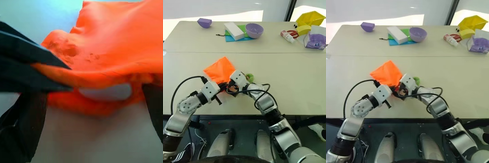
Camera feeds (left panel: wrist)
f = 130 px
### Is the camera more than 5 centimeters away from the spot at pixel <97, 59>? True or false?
true

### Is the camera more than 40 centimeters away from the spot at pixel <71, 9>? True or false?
false

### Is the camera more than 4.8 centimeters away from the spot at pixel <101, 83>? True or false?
true

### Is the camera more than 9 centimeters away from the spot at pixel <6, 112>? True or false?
false

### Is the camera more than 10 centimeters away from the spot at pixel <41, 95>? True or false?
false

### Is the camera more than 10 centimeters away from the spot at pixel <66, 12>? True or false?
true

